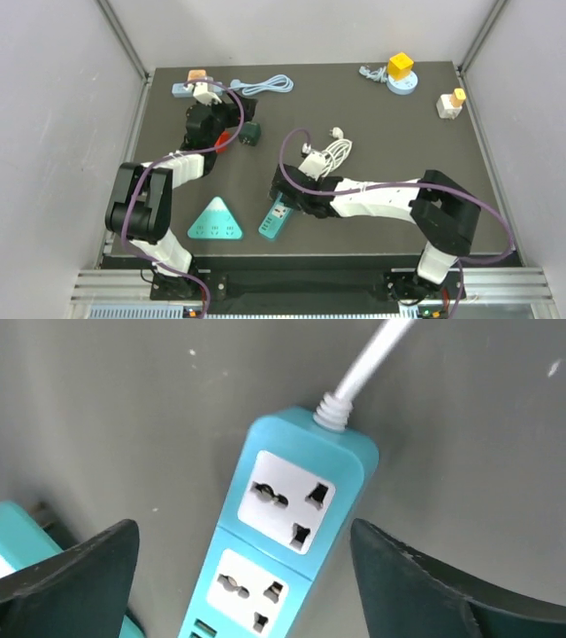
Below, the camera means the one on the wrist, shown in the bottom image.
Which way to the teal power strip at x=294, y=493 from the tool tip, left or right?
Right, judging by the image.
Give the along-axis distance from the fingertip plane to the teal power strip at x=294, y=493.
It's 1.4 cm.
